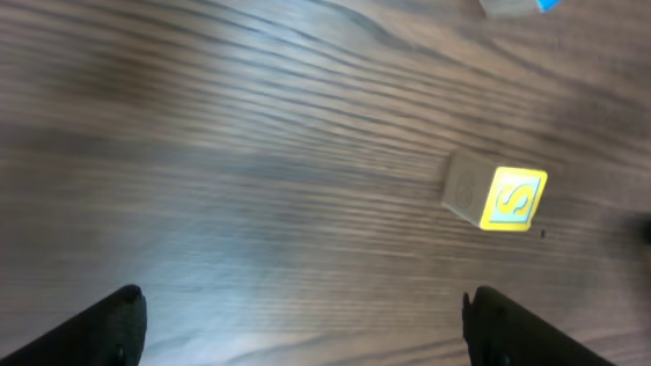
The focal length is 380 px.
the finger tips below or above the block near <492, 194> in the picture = below
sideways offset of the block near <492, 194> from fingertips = 83 mm right
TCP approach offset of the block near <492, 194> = 72 mm
